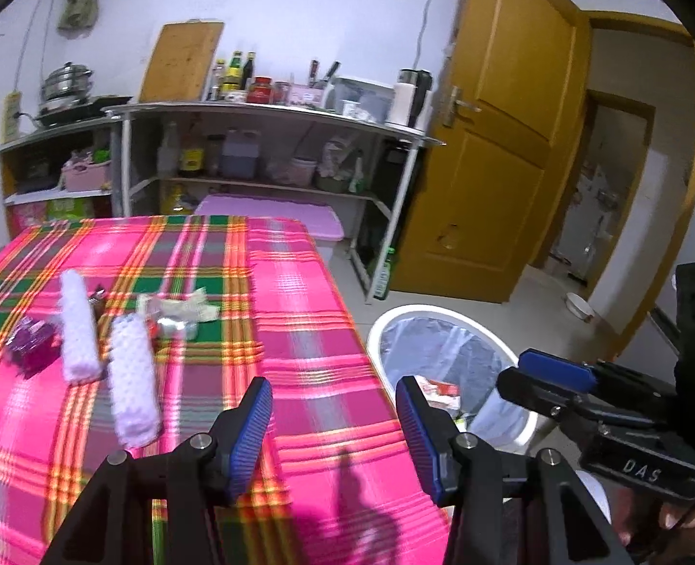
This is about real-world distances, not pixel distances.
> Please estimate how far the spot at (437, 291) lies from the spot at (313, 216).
73.9 centimeters.
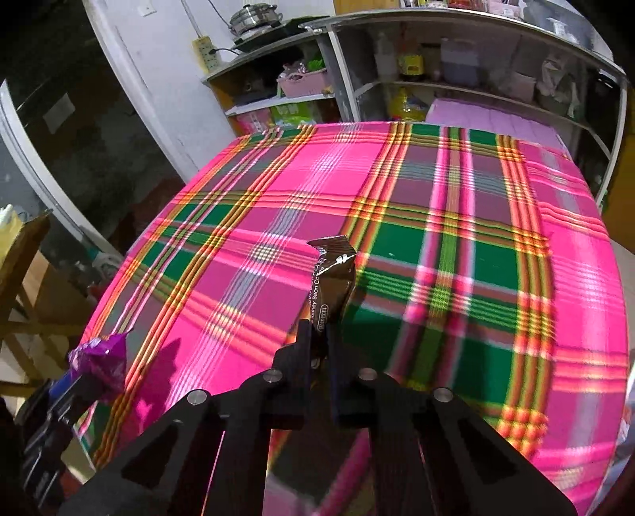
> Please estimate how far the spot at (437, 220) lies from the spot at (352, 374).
14.5 centimeters.
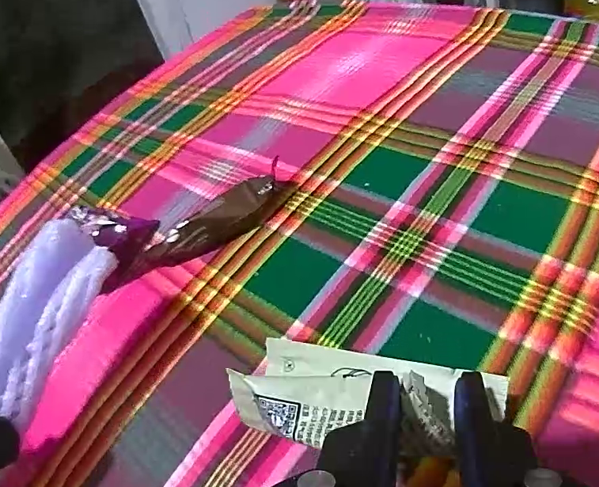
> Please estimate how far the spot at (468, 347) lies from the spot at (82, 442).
17.4 centimeters.
